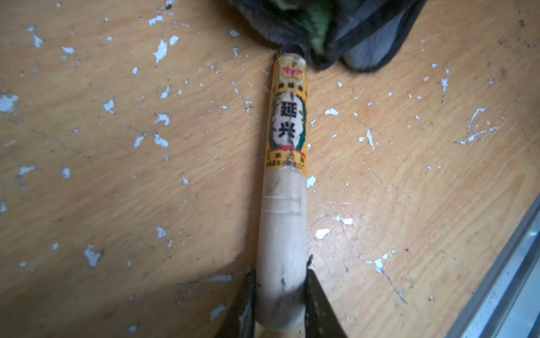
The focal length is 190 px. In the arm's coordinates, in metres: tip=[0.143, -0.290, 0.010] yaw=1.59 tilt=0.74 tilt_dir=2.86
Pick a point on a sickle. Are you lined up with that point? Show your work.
Sickle: pixel (285, 222)
Spot straight below the gripper: (276, 278)
Error right in the image ≈ -0.001 m
Error up in the image ≈ 0.025 m
Image right, in the arm's axes = (cos(yaw), sin(yaw)) = (cos(1.59), sin(1.59)) = (-0.019, 1.000)
Image up, in the arm's axes = (-sin(yaw), cos(yaw)) = (-1.000, -0.019)
Move = error right × image right + error up × image up = -0.001 × (-0.019, 1.000) + 0.025 × (-1.000, -0.019) = (-0.025, -0.001) m
Target = tip + move = (0.143, -0.290) + (-0.025, -0.001) = (0.118, -0.291) m
Length of the move = √((-0.025)² + (-0.001)²) = 0.025 m
Lined up (within 0.02 m)? 0.025 ≥ 0.02, so no
